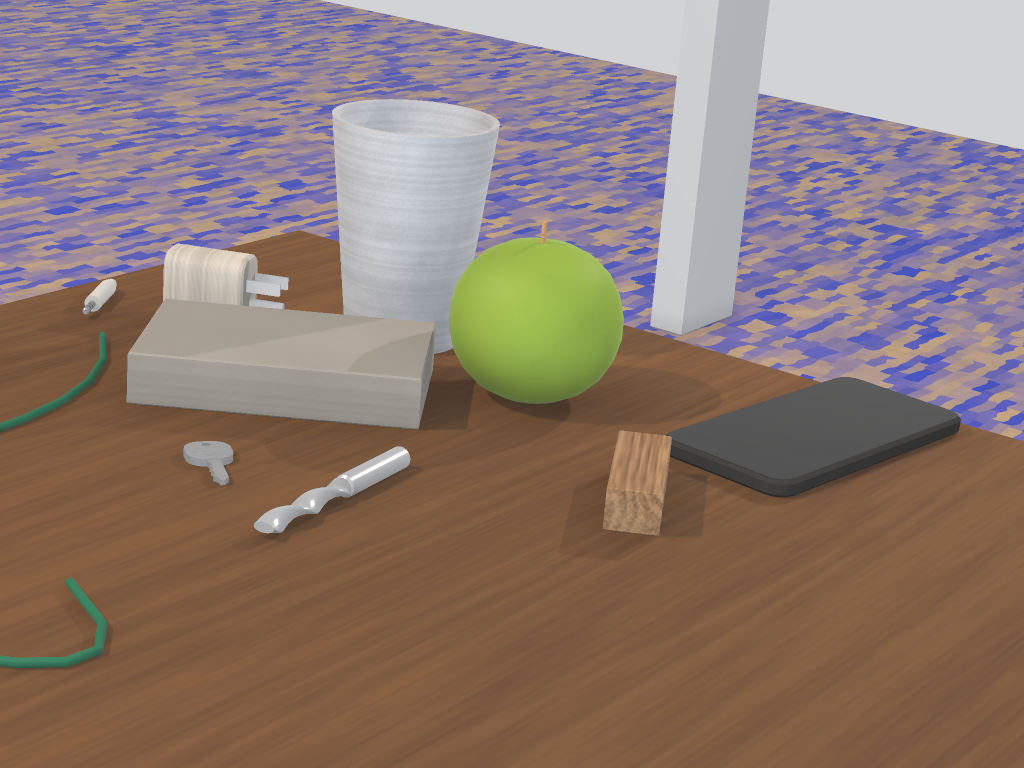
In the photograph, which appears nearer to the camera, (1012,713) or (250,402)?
(1012,713)

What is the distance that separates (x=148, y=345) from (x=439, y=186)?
16.3 centimetres

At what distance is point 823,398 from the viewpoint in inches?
40.44

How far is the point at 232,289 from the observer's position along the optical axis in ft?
3.509

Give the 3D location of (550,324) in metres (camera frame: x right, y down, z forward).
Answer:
(0.018, -0.027, 0.968)

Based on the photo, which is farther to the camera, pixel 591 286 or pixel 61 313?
pixel 61 313

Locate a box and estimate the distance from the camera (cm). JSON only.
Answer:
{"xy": [283, 364], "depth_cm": 96.0}

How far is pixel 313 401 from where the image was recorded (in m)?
0.963

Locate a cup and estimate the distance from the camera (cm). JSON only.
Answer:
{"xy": [409, 205], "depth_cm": 102.8}

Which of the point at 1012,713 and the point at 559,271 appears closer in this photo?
the point at 1012,713

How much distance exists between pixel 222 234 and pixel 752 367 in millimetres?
3164

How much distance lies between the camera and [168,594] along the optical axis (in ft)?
2.571

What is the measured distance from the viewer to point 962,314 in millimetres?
4054

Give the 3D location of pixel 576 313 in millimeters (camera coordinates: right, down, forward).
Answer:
(30, -32, 971)

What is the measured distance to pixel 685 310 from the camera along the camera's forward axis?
3.767 meters

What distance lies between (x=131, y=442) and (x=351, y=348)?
0.393ft

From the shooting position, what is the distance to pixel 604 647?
77.1 centimetres

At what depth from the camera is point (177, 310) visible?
1.022 meters

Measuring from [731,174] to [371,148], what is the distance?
280.3cm
